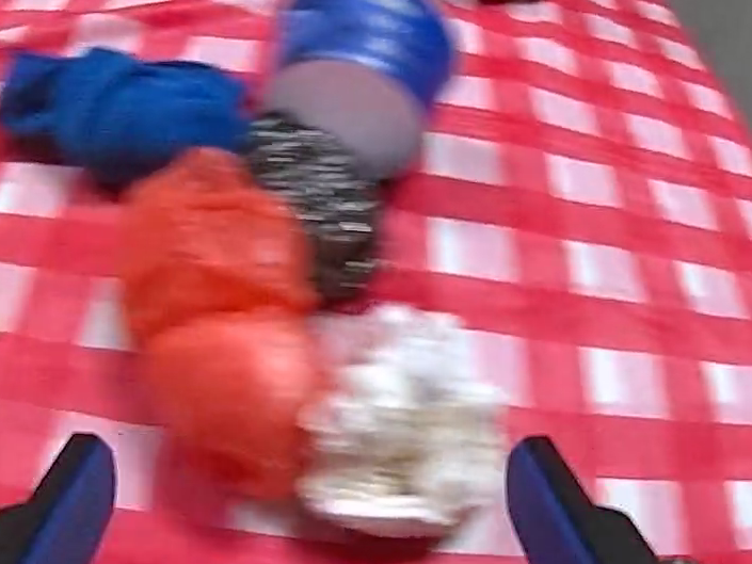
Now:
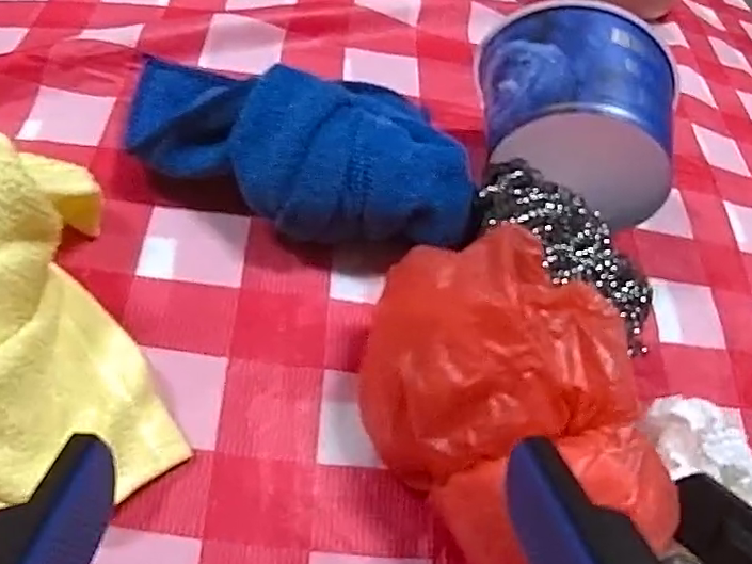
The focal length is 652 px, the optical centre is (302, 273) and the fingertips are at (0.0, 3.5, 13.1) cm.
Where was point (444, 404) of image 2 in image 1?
[135, 288]
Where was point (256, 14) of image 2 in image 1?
[123, 12]
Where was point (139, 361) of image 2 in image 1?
out of view
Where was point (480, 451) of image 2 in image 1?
[154, 324]
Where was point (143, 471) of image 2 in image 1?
out of view
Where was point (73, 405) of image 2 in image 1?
out of view
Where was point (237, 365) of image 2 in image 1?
[41, 273]
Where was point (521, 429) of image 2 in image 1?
[182, 304]
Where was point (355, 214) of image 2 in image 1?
[130, 156]
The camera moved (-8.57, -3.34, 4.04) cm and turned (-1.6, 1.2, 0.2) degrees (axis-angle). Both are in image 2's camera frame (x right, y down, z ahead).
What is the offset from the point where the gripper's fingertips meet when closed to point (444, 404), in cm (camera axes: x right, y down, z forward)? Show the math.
Same point in image 1: (135, 288)
Lens distortion: small
Corrected for the turn = (135, 288) rotated by (1.6, -1.2, -0.2) degrees = (120, 270)
Shift in x = 120 - 444 = -324 px
Pixels from centre = 120 - 302 = -182 px
Depth = (focal length * move right - pixels from centre * move ahead) / shift = (652 * (-8.57) - (-182) * 4.04) / (-324) = (-5587.64 - (-735.28)) / (-324) = -4852.36 / (-324) = 15.0 cm
Right of the camera ≈ 3.4 cm
Down from the camera ≈ 3.1 cm
From the fingertips = (right, down, depth) - fingertips = (3.4, 3.1, 15.0) - (0.0, 3.5, 13.1) = (3.4, -0.4, 1.9) cm
Would the fingertips close on that exact spot? no
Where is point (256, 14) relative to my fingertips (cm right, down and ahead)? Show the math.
Same point in image 1: (123, 12)
Lens distortion: too large to triangulate
Depth ≈ 28.0 cm
Right of the camera ≈ -2.1 cm
Down from the camera ≈ -11.8 cm
From the fingertips = (right, down, depth) - fingertips = (-2.1, -11.8, 28.0) - (0.0, 3.5, 13.1) = (-2.1, -15.3, 14.9) cm
Would the fingertips close on that exact spot? no
